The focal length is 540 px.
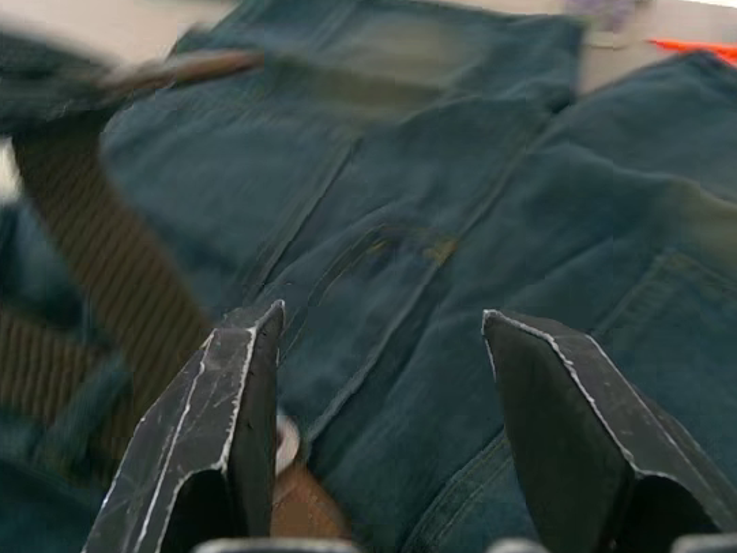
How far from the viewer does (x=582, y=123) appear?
0.32m

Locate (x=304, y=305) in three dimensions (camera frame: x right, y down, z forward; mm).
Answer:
(-29, 13, 241)

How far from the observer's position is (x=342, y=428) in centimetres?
20.1

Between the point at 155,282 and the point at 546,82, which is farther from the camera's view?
the point at 546,82

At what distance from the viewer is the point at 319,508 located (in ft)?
0.57

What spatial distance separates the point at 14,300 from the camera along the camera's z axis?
0.752ft

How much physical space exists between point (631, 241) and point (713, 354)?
0.06m

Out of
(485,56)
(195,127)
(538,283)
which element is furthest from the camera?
(485,56)

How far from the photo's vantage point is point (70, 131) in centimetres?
15.6

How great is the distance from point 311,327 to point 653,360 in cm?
14.5

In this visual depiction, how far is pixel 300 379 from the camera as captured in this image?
0.700 ft

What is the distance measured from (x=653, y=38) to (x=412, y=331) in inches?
13.59

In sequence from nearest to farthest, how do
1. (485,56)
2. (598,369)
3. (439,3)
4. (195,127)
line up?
(598,369) < (195,127) < (485,56) < (439,3)

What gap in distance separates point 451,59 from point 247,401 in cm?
37.2

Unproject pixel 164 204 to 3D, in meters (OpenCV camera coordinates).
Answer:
(-0.110, -0.038, 0.281)

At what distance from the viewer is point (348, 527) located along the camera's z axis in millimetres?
178

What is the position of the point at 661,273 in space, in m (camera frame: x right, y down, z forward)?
(0.138, -0.002, 0.254)

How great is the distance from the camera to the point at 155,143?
31.7cm

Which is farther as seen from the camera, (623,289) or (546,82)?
(546,82)

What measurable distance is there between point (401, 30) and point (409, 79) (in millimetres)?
78

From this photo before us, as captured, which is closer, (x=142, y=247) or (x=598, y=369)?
(x=598, y=369)

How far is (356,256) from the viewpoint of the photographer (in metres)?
0.26

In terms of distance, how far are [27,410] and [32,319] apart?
1.75 inches
